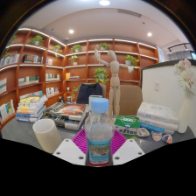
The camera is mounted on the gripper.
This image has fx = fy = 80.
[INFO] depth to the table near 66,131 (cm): 27.6
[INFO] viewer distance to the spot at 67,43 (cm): 192.5
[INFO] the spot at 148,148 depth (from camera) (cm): 17.2
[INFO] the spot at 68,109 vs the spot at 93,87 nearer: spot at 68,109
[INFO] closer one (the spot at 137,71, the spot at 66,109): spot at 66,109
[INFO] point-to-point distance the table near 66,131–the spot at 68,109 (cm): 14.0
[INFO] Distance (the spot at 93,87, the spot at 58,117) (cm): 68.1
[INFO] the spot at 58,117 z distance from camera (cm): 33.0
